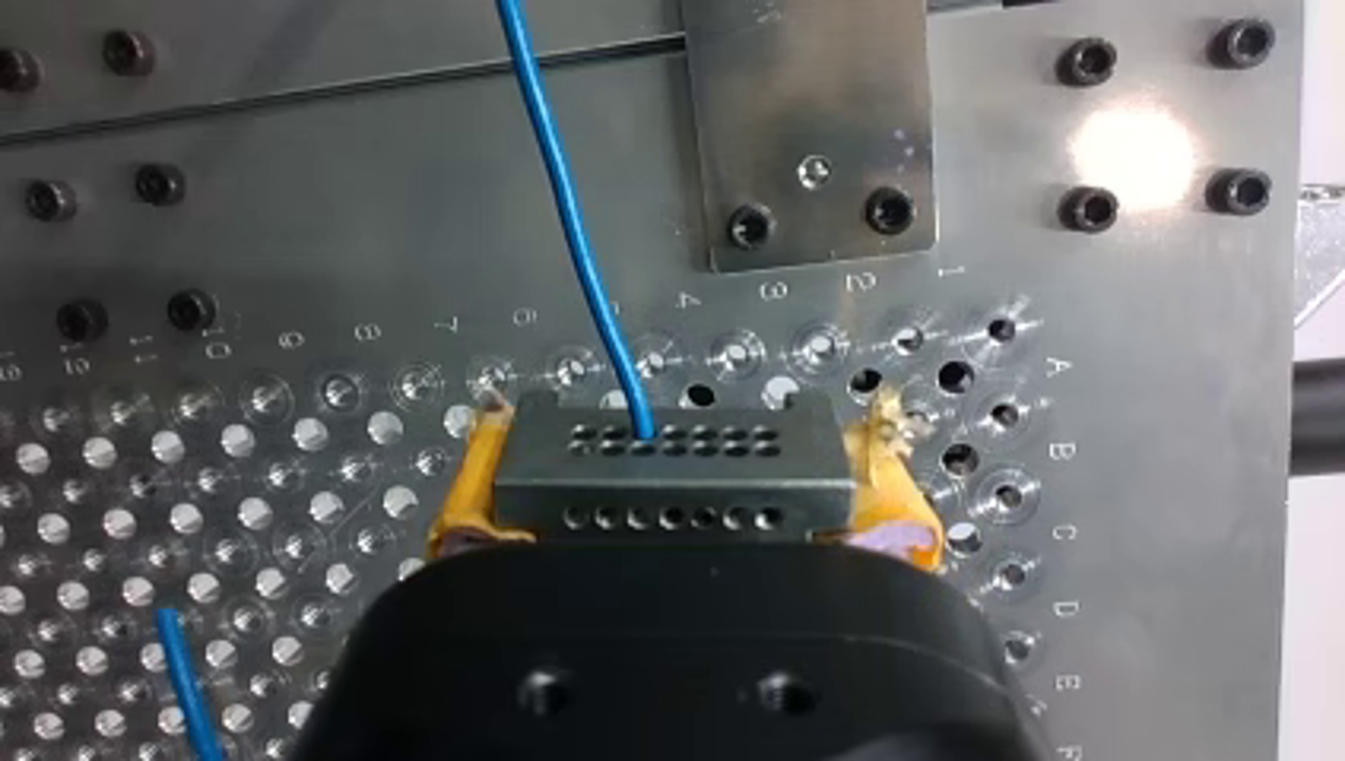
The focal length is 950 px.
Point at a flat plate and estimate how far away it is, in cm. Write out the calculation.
Location: (810, 128)
Opposite edges: (699, 137), (930, 124)
Span in pixels = √((930 − 699)² + (137 − 124)²) = 231 px
Real span ≈ 5.1 cm
Depth = focal length × real span / span in pixels = 950 × 5.1 / 231 = 21.0 cm
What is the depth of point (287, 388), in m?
0.25
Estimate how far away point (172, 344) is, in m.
0.25
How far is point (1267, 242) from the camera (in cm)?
21.0
